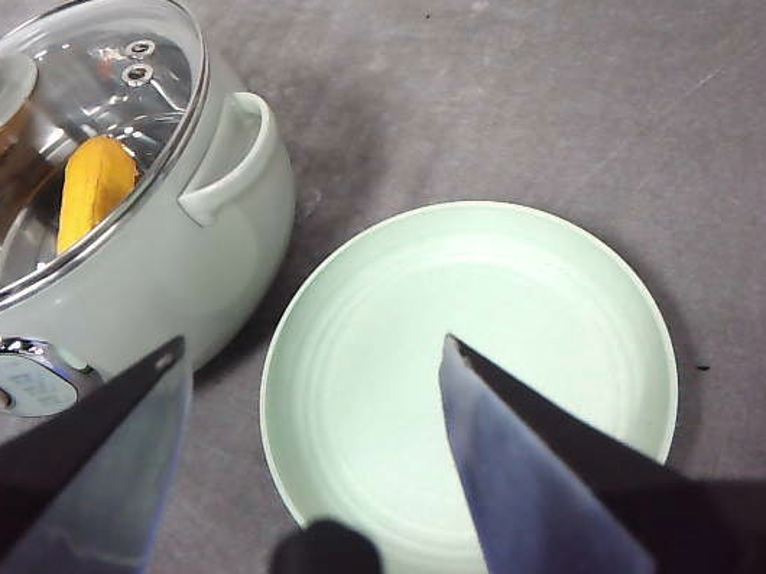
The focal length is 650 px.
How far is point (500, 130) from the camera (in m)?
0.419
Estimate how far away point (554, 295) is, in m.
0.337
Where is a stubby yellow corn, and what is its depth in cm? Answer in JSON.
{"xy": [96, 188], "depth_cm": 40.9}
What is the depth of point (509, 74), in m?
0.444
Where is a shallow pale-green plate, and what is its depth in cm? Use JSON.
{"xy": [565, 315], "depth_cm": 33.0}
